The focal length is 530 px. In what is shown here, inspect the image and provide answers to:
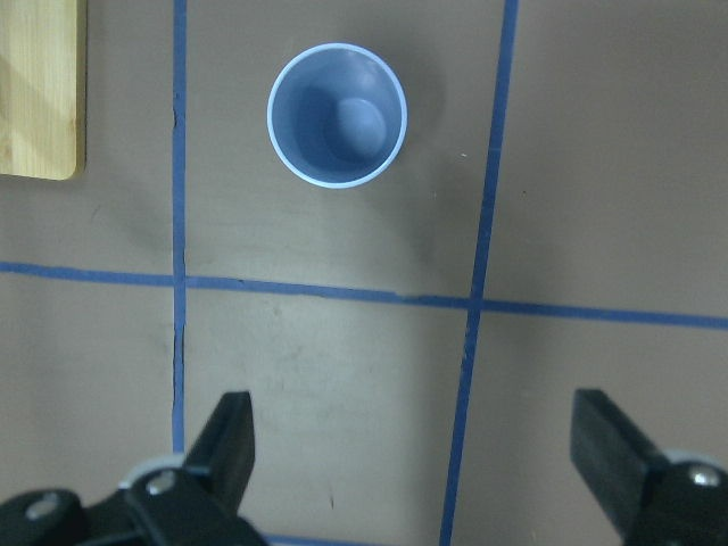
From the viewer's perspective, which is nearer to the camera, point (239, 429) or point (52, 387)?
point (239, 429)

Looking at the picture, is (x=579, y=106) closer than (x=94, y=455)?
Yes

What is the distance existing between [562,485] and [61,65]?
20.24 inches

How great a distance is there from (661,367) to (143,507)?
0.426 m

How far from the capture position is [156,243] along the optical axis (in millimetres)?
423

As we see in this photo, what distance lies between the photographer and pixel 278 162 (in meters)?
0.404

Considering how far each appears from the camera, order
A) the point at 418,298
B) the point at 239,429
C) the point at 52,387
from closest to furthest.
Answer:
the point at 239,429 < the point at 418,298 < the point at 52,387

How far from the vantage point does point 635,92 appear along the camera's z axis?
14.95 inches

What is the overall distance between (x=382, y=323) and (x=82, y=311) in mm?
248

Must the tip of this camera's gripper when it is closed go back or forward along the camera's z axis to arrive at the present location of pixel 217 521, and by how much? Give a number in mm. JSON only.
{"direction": "back", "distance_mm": 77}

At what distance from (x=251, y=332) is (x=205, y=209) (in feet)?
0.344

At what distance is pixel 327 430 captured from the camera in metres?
0.448

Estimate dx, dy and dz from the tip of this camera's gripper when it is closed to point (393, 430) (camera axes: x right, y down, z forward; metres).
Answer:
(0.005, 0.095, 0.286)

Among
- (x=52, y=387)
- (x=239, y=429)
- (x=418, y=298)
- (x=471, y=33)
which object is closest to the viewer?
(x=239, y=429)

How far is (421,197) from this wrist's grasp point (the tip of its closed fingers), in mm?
263

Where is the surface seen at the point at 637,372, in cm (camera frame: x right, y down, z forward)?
(21.0, 8.1, 42.3)

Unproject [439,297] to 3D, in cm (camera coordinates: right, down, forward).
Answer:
(5.2, 2.1, 41.9)

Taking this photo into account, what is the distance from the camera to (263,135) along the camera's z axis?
40.0cm

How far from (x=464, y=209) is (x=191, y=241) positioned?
0.704ft

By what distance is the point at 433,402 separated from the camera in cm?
43.7

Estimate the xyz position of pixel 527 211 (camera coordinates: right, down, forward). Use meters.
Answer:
(0.116, -0.045, 0.401)

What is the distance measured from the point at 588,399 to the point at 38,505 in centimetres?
12.0

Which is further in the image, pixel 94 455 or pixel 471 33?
pixel 94 455

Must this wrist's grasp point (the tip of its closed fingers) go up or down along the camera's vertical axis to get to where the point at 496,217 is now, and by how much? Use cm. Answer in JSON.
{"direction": "up", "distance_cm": 7.9}

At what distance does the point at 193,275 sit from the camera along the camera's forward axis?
0.426m

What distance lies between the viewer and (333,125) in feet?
1.298

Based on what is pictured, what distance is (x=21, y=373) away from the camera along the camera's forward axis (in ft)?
1.487
